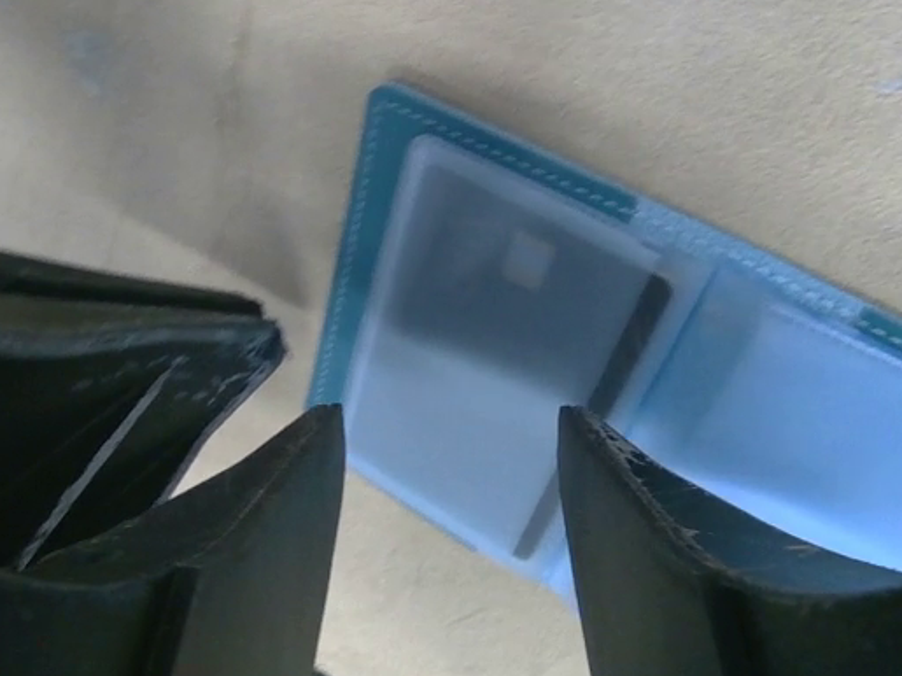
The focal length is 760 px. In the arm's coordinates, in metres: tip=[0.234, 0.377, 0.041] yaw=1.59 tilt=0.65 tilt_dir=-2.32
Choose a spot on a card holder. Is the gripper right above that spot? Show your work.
Card holder: at (538, 295)
Going straight down, the gripper lands at: (501, 379)
Gap right in the image ≈ 0.008 m
Gap up in the image ≈ 0.021 m
Image right, in the arm's axes = (cos(yaw), sin(yaw)) = (cos(1.59), sin(1.59)) = (-0.019, 1.000)
Image up, in the arm's axes = (-sin(yaw), cos(yaw)) = (-1.000, -0.019)
Move = gap right × image right + gap up × image up = 0.008 × (-0.019, 1.000) + 0.021 × (-1.000, -0.019) = (-0.021, 0.008) m
Goal = tip + move = (0.234, 0.377) + (-0.021, 0.008) = (0.213, 0.385) m
Length of the move = √((-0.021)² + 0.008²) = 0.022 m
Lined up (within 0.02 m)? 0.022 ≥ 0.02, so no
